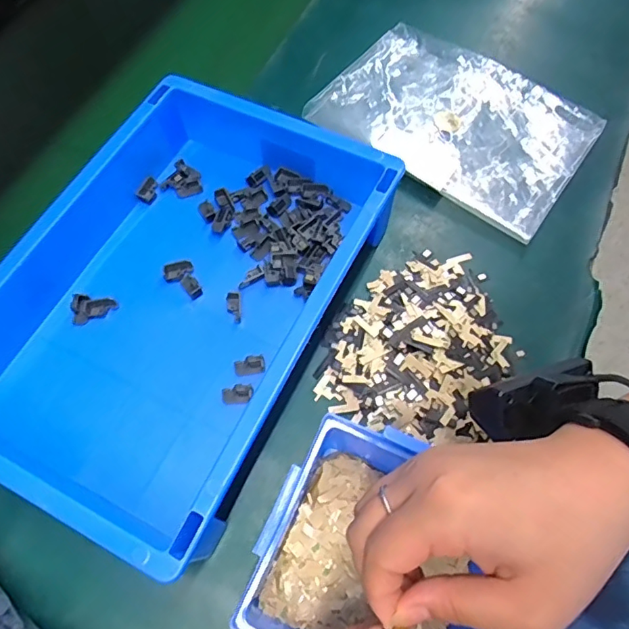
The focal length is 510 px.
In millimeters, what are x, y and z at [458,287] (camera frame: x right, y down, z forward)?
(114, -22, 403)

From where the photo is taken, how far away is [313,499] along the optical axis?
32.4cm

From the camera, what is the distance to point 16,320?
373 mm

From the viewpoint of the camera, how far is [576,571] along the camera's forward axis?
7.51 inches

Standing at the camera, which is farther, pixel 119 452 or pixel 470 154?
pixel 470 154

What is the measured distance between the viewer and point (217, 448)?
33.7 cm

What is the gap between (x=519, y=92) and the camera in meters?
0.478

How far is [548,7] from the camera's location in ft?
1.836

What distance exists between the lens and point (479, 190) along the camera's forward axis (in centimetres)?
44.0

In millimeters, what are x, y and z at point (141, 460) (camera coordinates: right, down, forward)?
(-114, 96, 335)

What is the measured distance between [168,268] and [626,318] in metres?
1.246

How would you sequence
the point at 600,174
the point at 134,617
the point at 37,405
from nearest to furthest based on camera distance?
the point at 134,617 → the point at 37,405 → the point at 600,174

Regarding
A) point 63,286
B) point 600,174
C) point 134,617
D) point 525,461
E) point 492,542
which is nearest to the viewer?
point 492,542

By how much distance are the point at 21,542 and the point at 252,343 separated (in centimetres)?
19.4

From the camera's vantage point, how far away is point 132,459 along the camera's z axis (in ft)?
1.098

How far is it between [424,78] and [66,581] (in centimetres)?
50.4

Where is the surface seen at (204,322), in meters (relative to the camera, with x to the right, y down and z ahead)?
(-0.081, 0.006, 0.374)

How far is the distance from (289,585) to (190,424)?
0.119 m

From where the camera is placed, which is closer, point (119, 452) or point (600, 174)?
point (119, 452)

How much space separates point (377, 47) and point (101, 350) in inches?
15.53

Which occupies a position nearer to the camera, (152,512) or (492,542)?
(492,542)

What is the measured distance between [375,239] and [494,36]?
0.294 meters

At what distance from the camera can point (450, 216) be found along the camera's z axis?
0.439 metres
